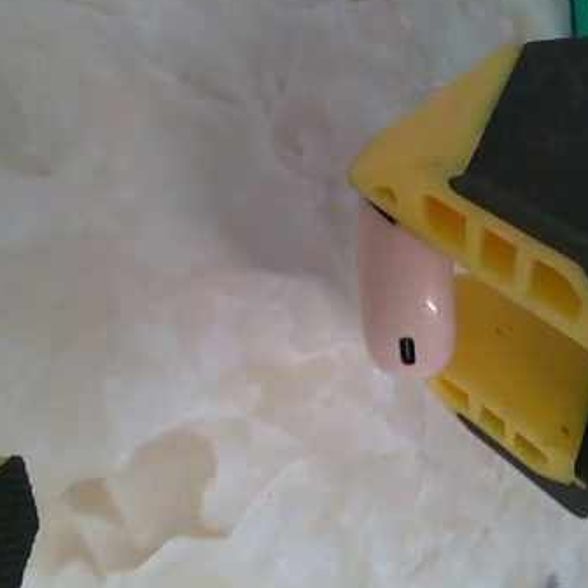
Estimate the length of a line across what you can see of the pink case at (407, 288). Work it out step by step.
Actual size ≈ 2.0 cm
Edges: (358, 291), (454, 286)
Size in pixels = √((454 − 358)² + (291 − 286)²) = 96 px
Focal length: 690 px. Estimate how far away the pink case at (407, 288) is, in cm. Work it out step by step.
Depth = focal length × actual size ÷ size in pixels = 690 × 2.0 ÷ 96 = 14.4 cm
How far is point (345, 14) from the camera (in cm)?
24.9
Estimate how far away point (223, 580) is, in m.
0.163
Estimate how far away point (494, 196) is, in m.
0.110
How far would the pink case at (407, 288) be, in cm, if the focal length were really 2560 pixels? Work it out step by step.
Depth = focal length × actual size ÷ size in pixels = 2560 × 2.0 ÷ 96 = 53.3 cm
